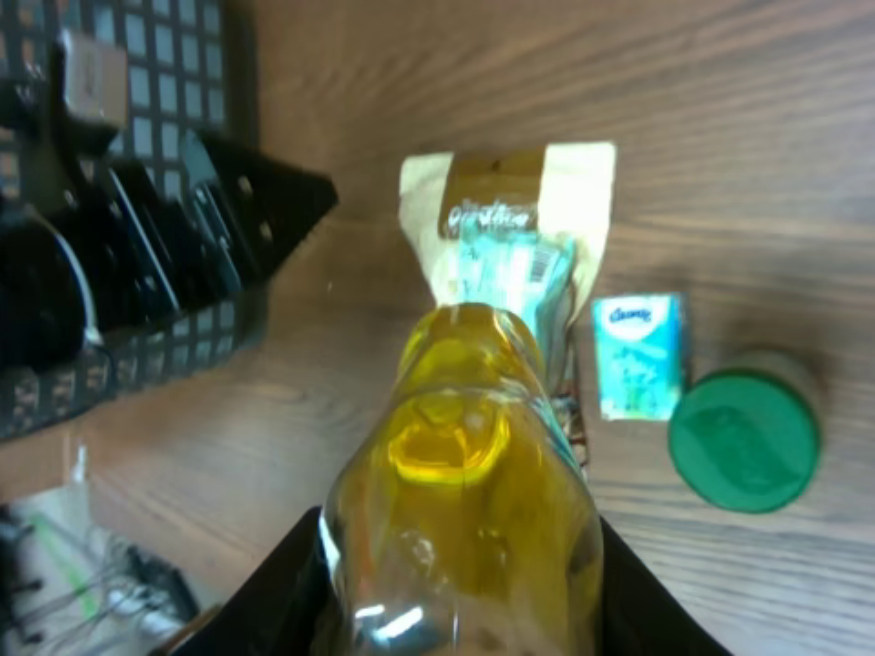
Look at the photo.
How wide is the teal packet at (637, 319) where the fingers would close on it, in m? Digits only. 0.049
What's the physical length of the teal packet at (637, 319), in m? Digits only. 0.074
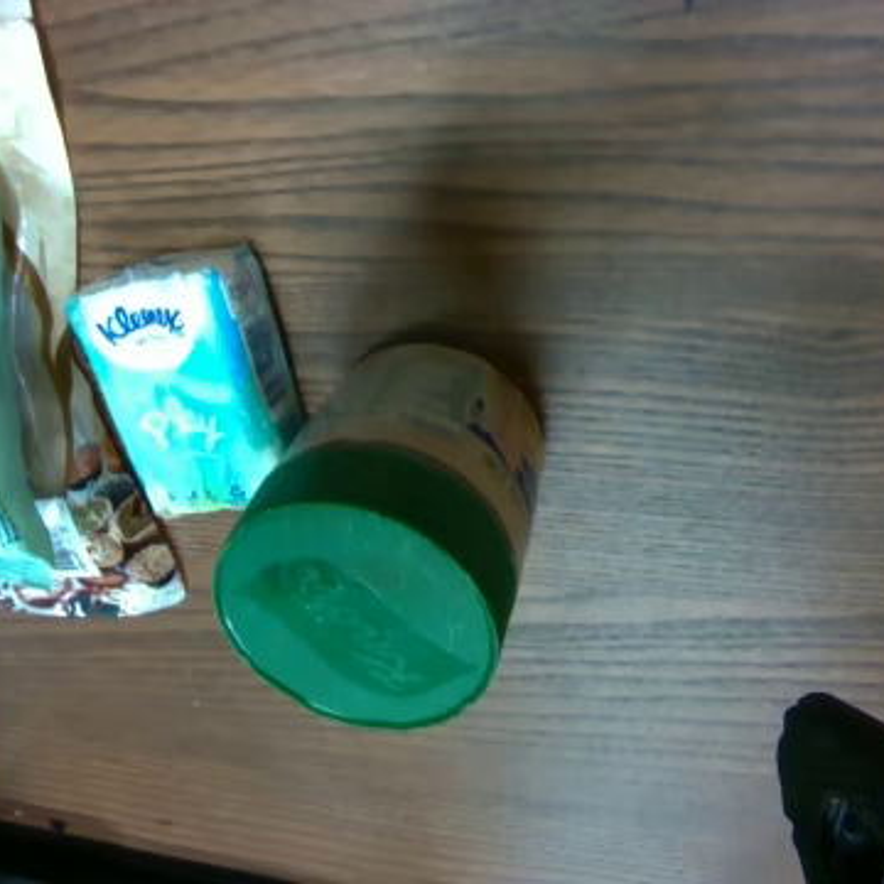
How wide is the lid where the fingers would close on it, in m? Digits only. 0.060
